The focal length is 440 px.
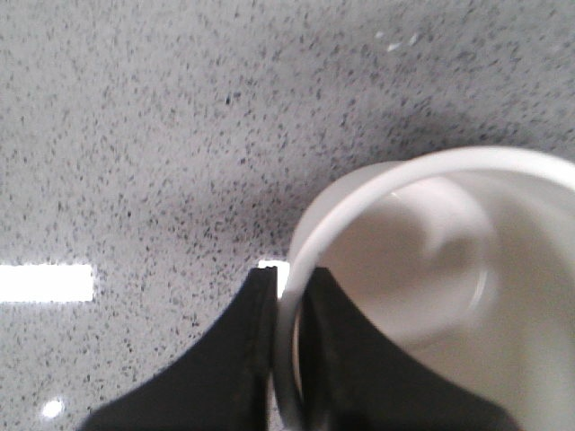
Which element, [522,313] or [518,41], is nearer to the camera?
[522,313]

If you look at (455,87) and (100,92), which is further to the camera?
(100,92)

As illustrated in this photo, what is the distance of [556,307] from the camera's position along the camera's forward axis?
144 mm

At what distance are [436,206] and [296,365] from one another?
0.337 feet

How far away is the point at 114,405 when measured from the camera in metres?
0.061

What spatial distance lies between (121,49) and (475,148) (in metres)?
0.179

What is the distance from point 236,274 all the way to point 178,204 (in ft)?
0.142

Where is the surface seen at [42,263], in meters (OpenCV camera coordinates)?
(-0.124, 0.034, 0.225)

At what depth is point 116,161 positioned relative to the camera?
8.51 inches

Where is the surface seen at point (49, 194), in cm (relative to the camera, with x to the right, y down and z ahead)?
(-12.0, -0.1, 22.3)

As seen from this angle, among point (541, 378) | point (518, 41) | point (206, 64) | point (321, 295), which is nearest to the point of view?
point (321, 295)

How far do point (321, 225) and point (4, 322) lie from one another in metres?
0.209

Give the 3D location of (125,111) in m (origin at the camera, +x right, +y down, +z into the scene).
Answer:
(-0.079, -0.041, 0.215)

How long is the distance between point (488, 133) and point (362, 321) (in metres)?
0.126

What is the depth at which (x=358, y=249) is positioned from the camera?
19.4 centimetres

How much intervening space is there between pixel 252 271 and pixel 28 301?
170 millimetres

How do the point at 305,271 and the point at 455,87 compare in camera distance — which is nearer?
the point at 305,271

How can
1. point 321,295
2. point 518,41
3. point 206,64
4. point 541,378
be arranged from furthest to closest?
point 206,64 > point 518,41 > point 541,378 > point 321,295

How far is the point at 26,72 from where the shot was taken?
8.86 inches

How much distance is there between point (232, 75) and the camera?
0.203 m

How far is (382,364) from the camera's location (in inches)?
2.90

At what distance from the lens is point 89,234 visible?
21.9 cm

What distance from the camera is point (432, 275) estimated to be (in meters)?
0.188
